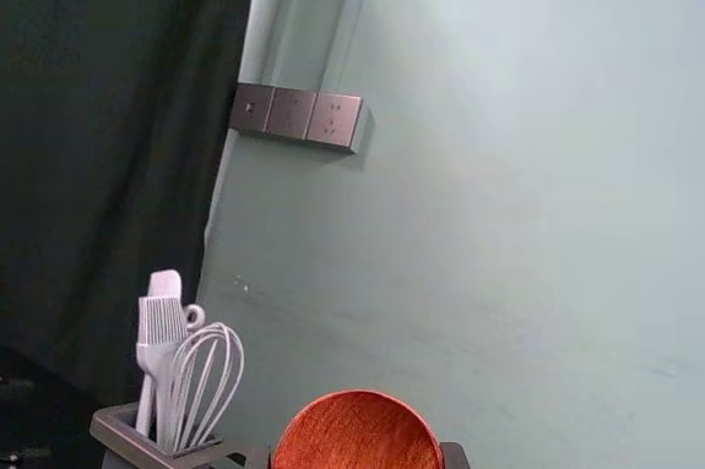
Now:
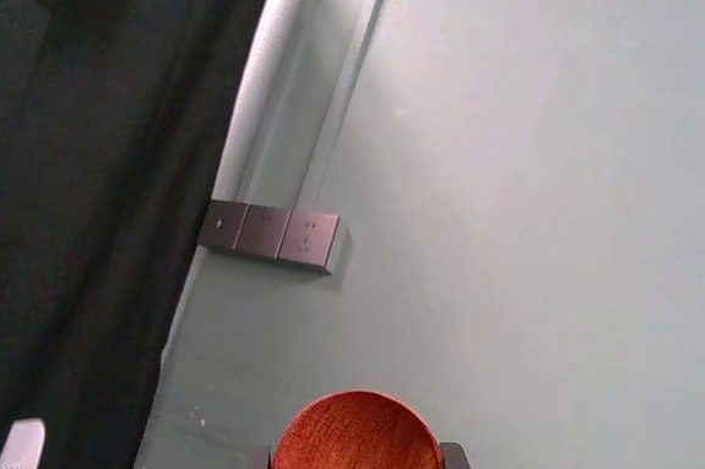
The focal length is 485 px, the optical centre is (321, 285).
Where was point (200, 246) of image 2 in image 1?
[231, 129]
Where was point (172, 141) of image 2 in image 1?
[197, 24]
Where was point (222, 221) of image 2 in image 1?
[251, 104]
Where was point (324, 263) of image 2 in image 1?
[349, 144]
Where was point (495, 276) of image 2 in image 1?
[507, 152]
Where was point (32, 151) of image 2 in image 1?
[73, 43]
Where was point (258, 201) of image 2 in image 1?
[283, 83]
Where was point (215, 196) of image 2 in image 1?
[241, 79]
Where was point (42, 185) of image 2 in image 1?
[86, 77]
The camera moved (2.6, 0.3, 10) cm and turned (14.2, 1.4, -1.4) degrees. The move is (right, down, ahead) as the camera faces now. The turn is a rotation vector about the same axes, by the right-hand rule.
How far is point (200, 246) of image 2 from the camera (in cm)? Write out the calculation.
Same point in image 1: (231, 129)
Lens distortion: small
Corrected for the turn = (231, 129) rotated by (-14.2, -1.4, 1.4) degrees = (225, 252)
Shift in x = 225 - 200 = 25 px
Pixels from centre = 225 - 321 = -96 px
Depth = (focal length * move right - pixels from centre * move ahead) / shift = (485 * 2.6 - (-96) * 10) / 25 = (1261 - (-960)) / 25 = 2221 / 25 = 88.8 cm
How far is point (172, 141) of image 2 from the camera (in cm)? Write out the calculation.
Same point in image 1: (197, 24)
Lens distortion: small
Corrected for the turn = (197, 24) rotated by (-14.2, -1.4, 1.4) degrees = (201, 160)
Shift in x = 201 - 172 = 29 px
Pixels from centre = 201 - 321 = -120 px
Depth = (focal length * move right - pixels from centre * move ahead) / shift = (485 * 2.6 - (-120) * 10) / 29 = (1261 - (-1200)) / 29 = 2461 / 29 = 84.9 cm
